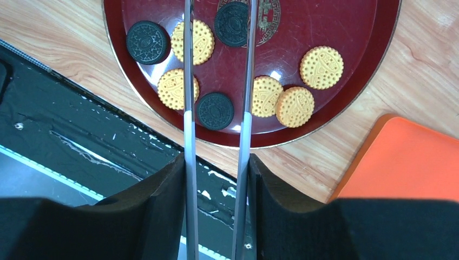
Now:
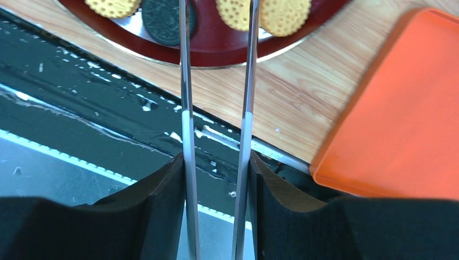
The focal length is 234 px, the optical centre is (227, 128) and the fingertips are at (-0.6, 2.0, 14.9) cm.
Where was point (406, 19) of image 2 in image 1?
[384, 120]
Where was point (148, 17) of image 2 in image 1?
[201, 110]
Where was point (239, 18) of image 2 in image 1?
[262, 110]
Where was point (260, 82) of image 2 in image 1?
[276, 157]
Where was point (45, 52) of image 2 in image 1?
[120, 126]
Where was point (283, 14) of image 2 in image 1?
[293, 114]
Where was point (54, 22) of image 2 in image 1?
[132, 108]
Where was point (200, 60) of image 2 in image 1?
[229, 140]
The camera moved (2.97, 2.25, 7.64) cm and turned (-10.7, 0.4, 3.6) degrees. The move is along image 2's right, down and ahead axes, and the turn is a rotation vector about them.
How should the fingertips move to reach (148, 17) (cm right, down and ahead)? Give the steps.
In image 1: (201, 110)
Lens distortion: small
With the camera's turn undone = (201, 110) rotated by (10.7, -0.4, -3.6) degrees = (196, 67)
Parallax in y = 67 - 17 = 50 px
Pixels from centre = 67 - 128 = -61 px
Depth = (focal length * move down - pixels from centre * move ahead) / parallax = (234 * 2.25 - (-61) * 7.64) / 50 = (526.5 - (-466.04)) / 50 = 992.54 / 50 = 19.9 cm
Right of the camera ~ -6.8 cm
Down from the camera ~ -9.6 cm
Offset = (right, down, depth) - fingertips = (-6.8, -9.6, 19.9) - (-0.6, 2.0, 14.9) = (-6.2, -11.6, 5.0) cm
Between the fingers? no
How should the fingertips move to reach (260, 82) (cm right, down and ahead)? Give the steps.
In image 1: (276, 157)
Lens distortion: small
With the camera's turn undone = (276, 157) rotated by (10.7, -0.4, -3.6) degrees = (274, 110)
Parallax in y = 110 - 82 = 28 px
Pixels from centre = 110 - 128 = -18 px
Depth = (focal length * move down - pixels from centre * move ahead) / parallax = (234 * 2.25 - (-18) * 7.64) / 28 = (526.5 - (-137.52)) / 28 = 664.02 / 28 = 23.7 cm
Right of the camera = (x - centre x) * depth / focal length = (260 - 227) * 23.7 / 234 = 3.3 cm
Down from the camera = (y - centre y) * depth / focal length = (82 - 128) * 23.7 / 234 = -4.7 cm
Offset = (right, down, depth) - fingertips = (3.3, -4.7, 23.7) - (-0.6, 2.0, 14.9) = (3.9, -6.7, 8.8) cm
Between the fingers? no
